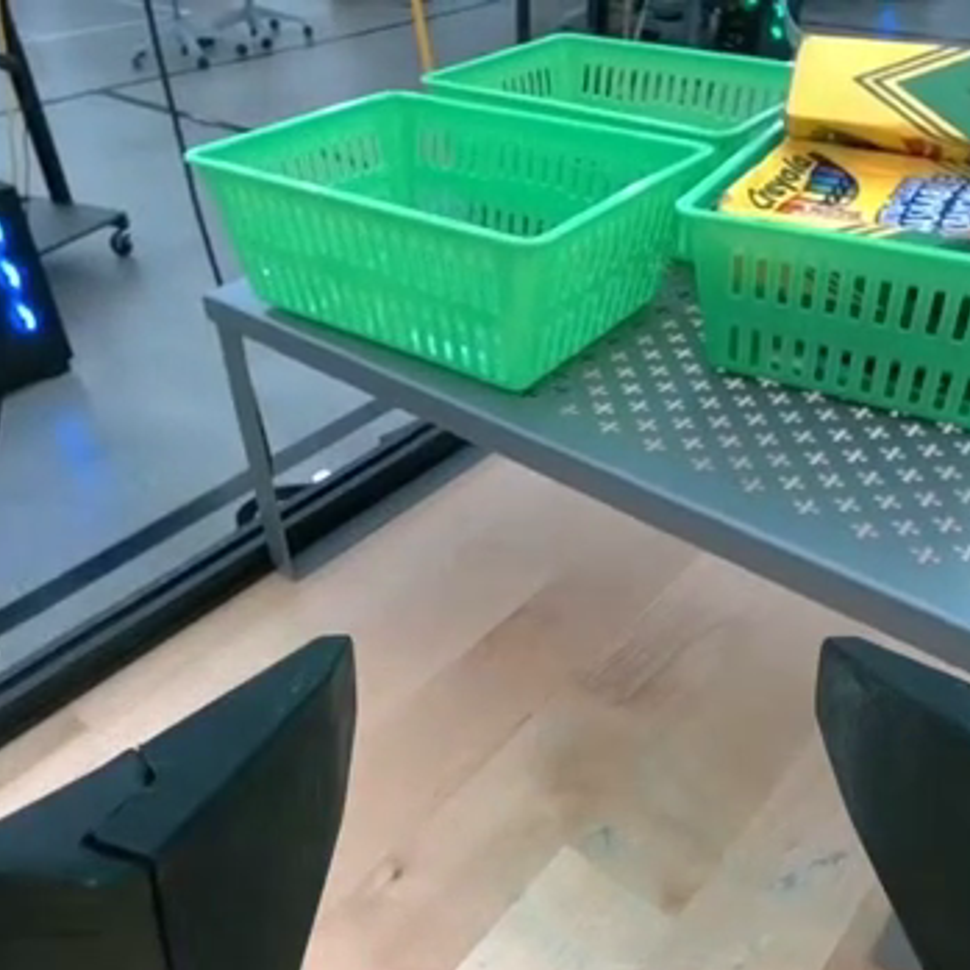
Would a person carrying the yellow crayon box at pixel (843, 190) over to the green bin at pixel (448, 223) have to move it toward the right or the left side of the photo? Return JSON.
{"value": "left"}

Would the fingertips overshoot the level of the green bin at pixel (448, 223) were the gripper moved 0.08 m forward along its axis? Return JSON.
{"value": false}

